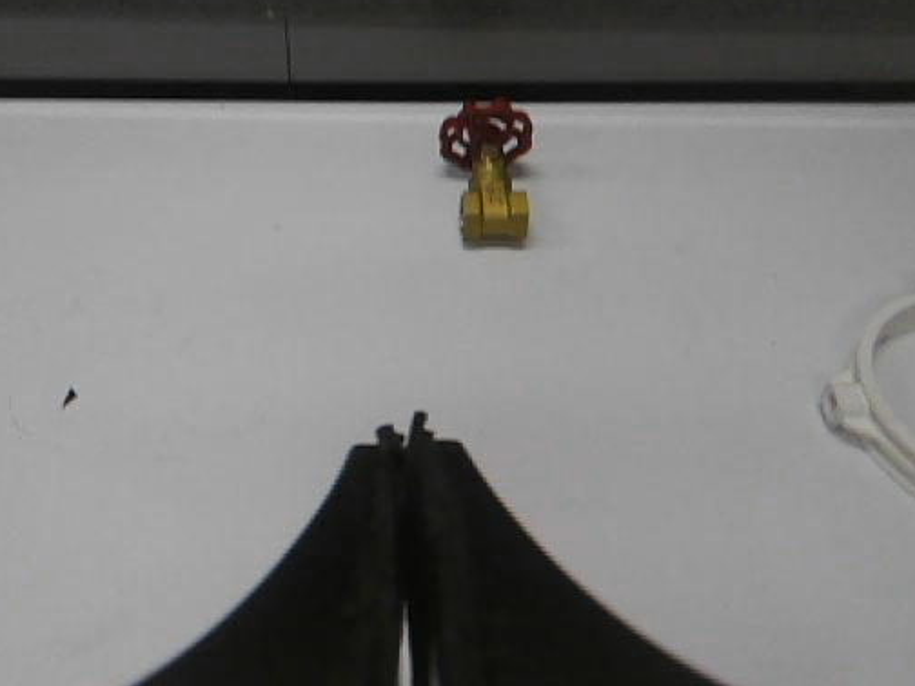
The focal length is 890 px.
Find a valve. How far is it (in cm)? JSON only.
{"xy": [485, 137], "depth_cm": 48.2}
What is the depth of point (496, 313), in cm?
43.5
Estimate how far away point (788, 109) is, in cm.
55.5
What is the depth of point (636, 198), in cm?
49.6
